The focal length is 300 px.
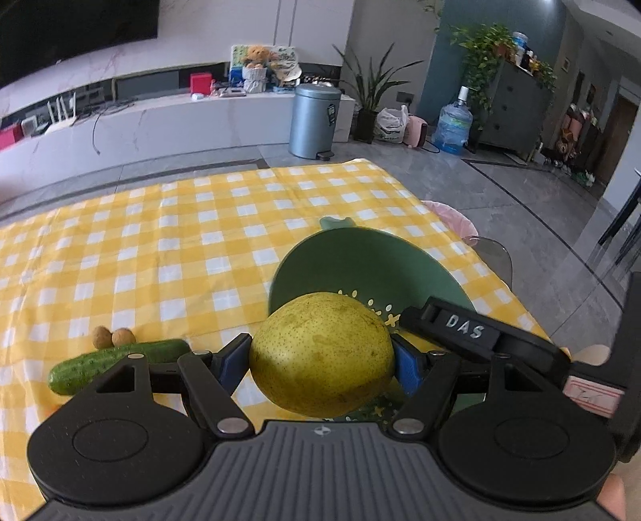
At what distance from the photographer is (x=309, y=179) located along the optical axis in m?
0.529

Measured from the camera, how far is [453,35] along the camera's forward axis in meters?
1.644

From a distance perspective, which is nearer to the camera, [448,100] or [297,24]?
[297,24]

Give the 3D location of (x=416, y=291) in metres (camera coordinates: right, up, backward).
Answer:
(0.092, -0.023, -0.283)

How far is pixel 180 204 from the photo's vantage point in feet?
1.389

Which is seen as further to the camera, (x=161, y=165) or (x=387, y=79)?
(x=387, y=79)

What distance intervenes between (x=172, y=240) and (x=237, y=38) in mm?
1597

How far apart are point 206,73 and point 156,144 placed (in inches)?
19.82

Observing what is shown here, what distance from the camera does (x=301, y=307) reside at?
0.123m

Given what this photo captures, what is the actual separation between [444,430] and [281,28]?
76.93 inches

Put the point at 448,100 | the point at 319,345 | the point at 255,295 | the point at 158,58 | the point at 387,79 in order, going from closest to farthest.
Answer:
the point at 319,345 → the point at 255,295 → the point at 158,58 → the point at 387,79 → the point at 448,100

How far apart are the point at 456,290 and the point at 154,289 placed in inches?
12.56

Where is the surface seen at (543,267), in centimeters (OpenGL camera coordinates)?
(110.2, 0.9, -119.3)

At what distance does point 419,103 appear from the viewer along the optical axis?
81.11 inches

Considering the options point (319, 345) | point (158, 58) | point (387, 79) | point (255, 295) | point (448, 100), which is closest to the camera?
point (319, 345)

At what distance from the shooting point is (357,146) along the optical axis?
1.788m

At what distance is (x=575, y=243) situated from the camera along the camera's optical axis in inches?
58.68

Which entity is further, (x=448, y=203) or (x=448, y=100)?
(x=448, y=100)

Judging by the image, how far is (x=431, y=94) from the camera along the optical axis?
6.602ft

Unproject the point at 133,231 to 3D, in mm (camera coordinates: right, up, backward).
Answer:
(-270, 53, -367)

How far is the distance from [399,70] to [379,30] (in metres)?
0.353

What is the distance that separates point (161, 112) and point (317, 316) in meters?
1.585

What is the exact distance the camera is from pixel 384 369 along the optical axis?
0.116 metres
